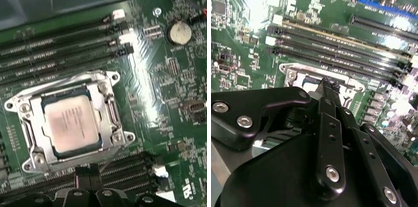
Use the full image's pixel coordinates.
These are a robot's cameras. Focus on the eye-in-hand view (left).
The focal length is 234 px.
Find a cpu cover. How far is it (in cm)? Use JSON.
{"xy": [106, 120], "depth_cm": 20.0}
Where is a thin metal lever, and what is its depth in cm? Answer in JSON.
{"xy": [111, 110], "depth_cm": 20.1}
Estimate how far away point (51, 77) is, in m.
0.20
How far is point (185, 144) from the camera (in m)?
0.21
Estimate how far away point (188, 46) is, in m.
0.21
